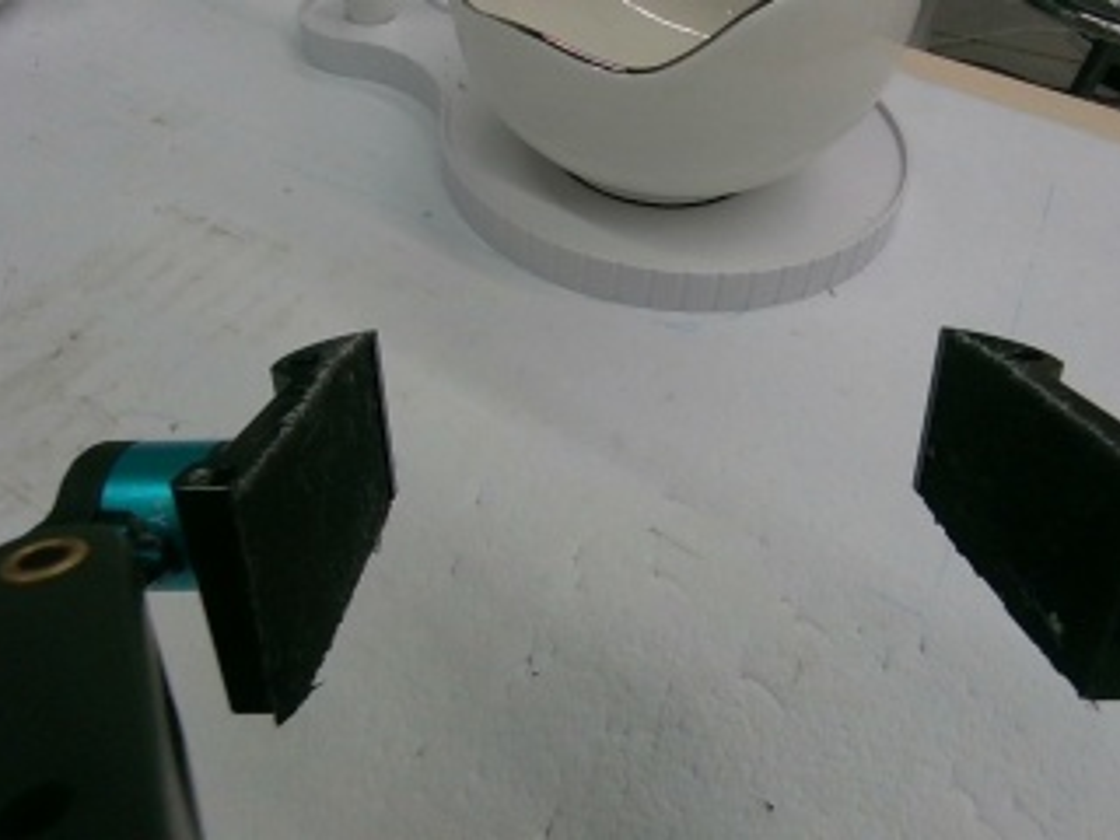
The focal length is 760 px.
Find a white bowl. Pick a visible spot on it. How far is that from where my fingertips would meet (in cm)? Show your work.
Where the fingertips would meet: pixel (654, 463), depth ≈ 11.2 cm
White bowl: pixel (680, 96), depth ≈ 18.4 cm
Forward = object depth − fingertip depth = 18.4 − 11.2 = 7.2 cm
Right of the fingertips ≈ 1.2 cm
Down from the fingertips ≈ -8.5 cm
Total distance = √(forward² + right² + down²) = √(7.2² + 1.2² + (-8.5)²) = 11.2 cm
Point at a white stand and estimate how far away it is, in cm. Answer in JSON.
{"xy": [747, 253], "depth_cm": 23.2}
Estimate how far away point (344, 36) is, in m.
0.303
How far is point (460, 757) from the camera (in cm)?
14.9
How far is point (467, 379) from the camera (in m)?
0.210
